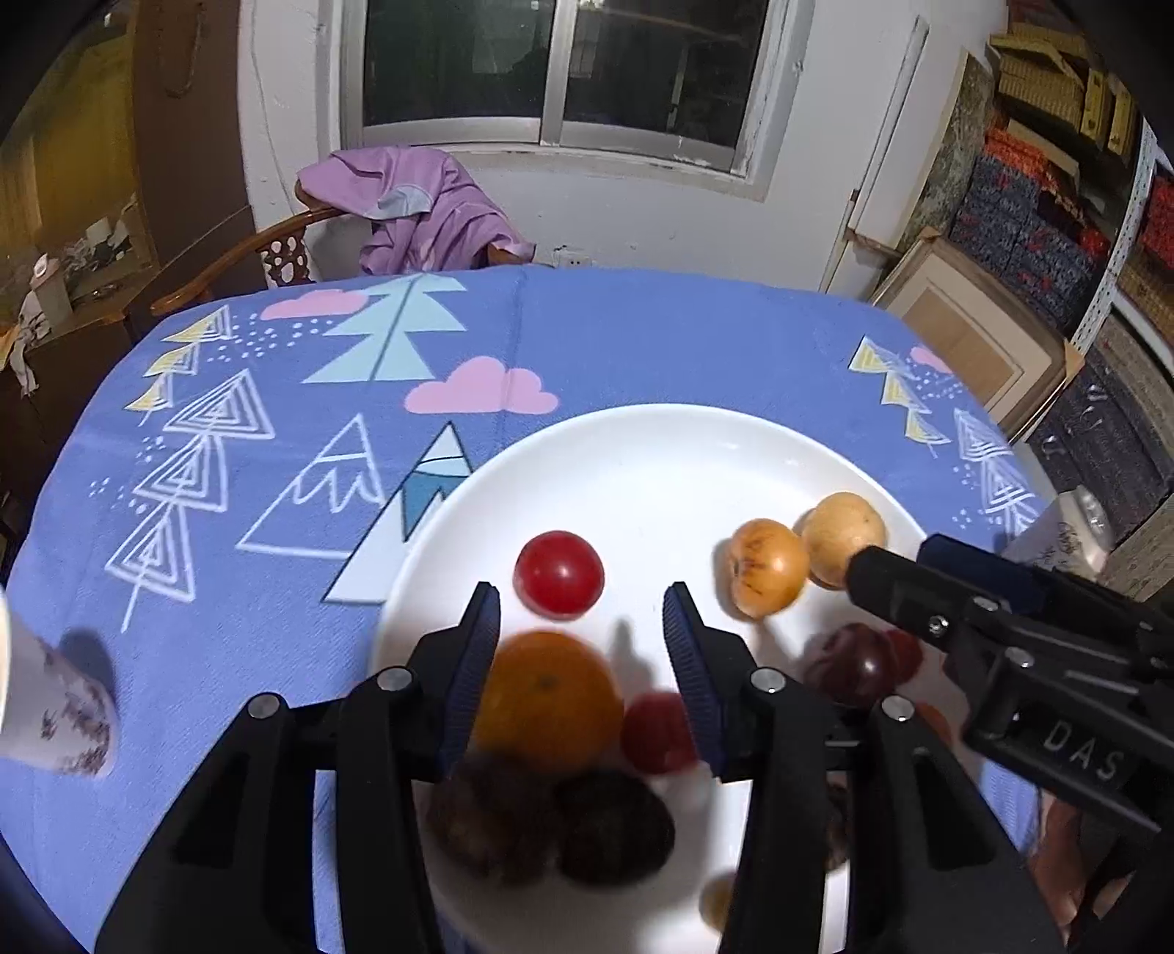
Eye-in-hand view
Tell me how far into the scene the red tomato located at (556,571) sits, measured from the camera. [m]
0.152
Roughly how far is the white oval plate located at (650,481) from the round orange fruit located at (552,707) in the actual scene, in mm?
119
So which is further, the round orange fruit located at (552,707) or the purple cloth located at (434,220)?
purple cloth
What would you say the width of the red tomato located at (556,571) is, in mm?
32
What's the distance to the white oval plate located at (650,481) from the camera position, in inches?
8.1
